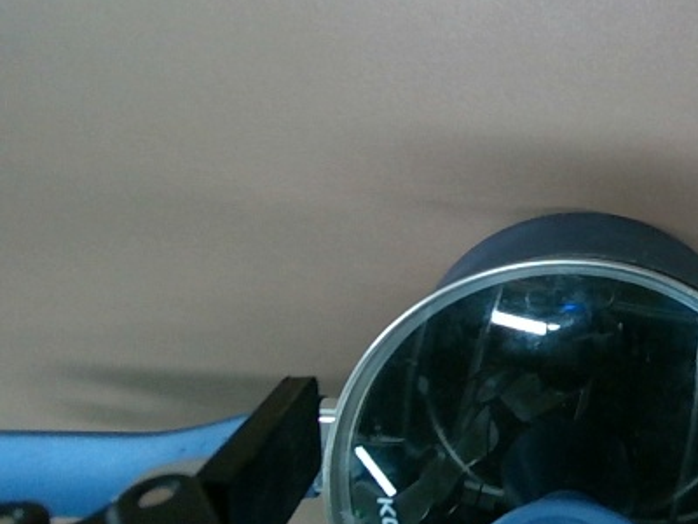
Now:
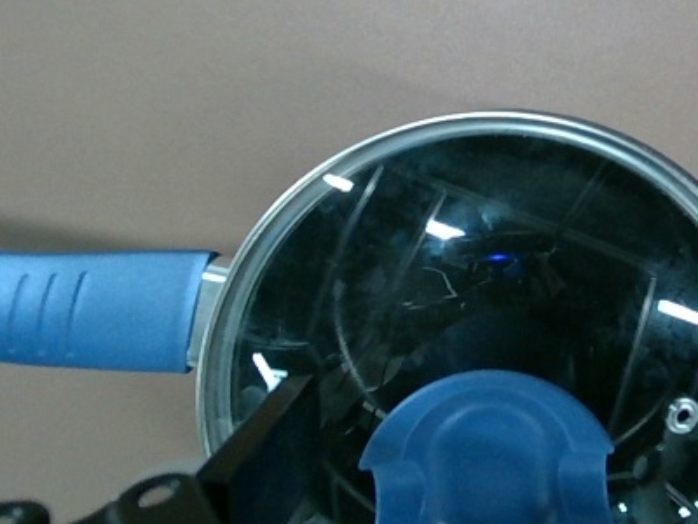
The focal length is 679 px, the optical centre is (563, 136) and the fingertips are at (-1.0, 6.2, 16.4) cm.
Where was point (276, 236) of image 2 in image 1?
[373, 371]
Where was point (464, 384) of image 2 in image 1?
[531, 513]
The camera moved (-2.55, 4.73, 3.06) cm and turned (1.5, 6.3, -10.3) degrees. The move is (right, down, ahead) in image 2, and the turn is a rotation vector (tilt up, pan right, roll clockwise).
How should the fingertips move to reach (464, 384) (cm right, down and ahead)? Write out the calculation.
In image 1: (531, 513)
Lens distortion: small
Without the rotation = (531, 513) rotated by (-1.5, -6.3, 10.3) degrees = (384, 524)
Shift in y = 524 - 384 = 140 px
Pixels from centre = 524 - 136 = 388 px
Depth = (focal length * move down - pixels from centre * move ahead) / shift = (679 * 4.73 - 388 * 3.06) / 140 = (3211.67 - 1187.28) / 140 = 2024.39 / 140 = 14.5 cm
Right of the camera = (x - centre x) * depth / focal length = (464 - 563) * 14.5 / 679 = -2.1 cm
Down from the camera = (y - centre y) * depth / focal length = (384 - 136) * 14.5 / 679 = 5.3 cm
Offset = (right, down, depth) - fingertips = (-2.1, 5.3, 14.5) - (-1.0, 6.2, 16.4) = (-1.1, -0.9, -1.9) cm
Is that point where the fingertips would close? maybe
